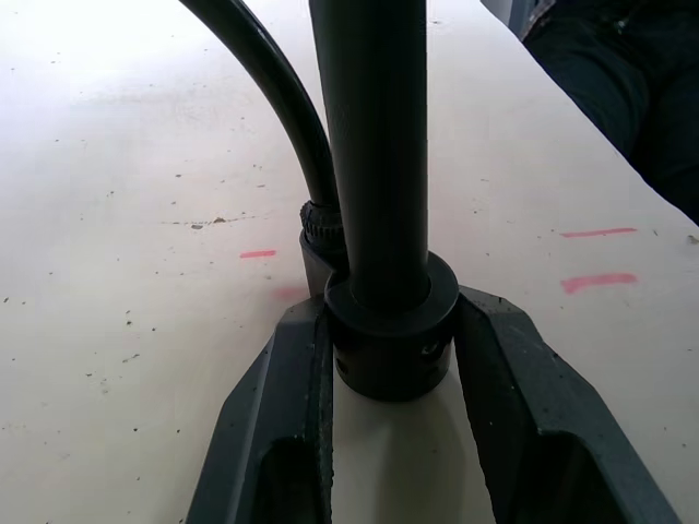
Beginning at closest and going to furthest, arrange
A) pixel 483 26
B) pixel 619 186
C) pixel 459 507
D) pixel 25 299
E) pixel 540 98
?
pixel 459 507 → pixel 25 299 → pixel 619 186 → pixel 540 98 → pixel 483 26

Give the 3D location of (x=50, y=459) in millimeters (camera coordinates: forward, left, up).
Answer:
(93, 67, -44)

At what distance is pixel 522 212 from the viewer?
147 millimetres

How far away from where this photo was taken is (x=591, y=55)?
0.58m

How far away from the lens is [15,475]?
0.09 meters

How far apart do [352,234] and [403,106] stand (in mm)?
24

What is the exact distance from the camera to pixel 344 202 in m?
0.07

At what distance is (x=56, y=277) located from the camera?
0.13m

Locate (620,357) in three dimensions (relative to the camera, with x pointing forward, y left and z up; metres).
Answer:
(0.104, -0.066, -0.024)

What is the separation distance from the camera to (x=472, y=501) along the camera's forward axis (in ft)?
0.27

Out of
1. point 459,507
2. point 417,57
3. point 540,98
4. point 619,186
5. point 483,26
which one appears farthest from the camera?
point 483,26

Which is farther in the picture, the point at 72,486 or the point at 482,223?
the point at 482,223

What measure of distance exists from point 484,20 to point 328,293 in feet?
0.95

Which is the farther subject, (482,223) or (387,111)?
(482,223)

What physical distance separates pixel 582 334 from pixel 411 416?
0.166 feet

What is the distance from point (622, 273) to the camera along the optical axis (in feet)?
0.41

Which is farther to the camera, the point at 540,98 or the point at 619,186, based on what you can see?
the point at 540,98

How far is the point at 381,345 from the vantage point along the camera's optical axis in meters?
0.08

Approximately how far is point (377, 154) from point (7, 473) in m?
0.10

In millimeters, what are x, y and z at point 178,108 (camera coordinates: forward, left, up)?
(223, 91, 80)

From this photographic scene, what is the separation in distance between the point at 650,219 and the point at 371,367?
115mm

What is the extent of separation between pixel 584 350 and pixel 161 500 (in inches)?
4.03

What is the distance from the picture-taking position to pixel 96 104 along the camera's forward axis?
228mm
